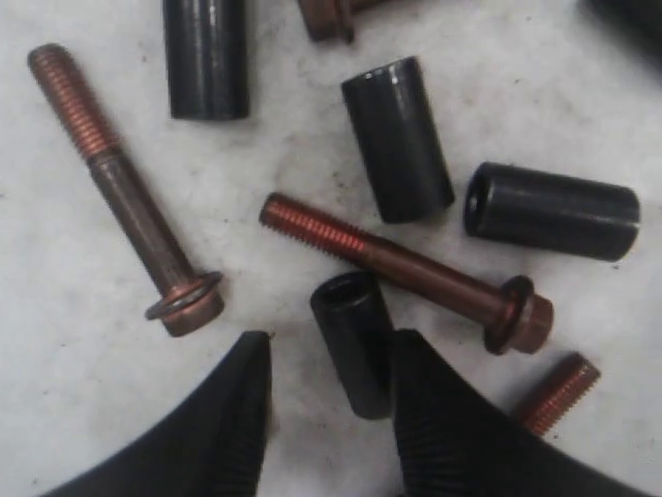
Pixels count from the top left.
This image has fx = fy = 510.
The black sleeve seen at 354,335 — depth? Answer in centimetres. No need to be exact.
12 centimetres
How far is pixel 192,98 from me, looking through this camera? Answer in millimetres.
109 millimetres
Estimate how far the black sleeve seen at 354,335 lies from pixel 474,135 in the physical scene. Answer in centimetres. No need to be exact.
6 centimetres
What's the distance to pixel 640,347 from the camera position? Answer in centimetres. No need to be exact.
14 centimetres
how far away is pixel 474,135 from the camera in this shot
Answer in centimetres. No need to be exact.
12 centimetres
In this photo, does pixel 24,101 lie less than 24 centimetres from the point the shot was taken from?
Yes
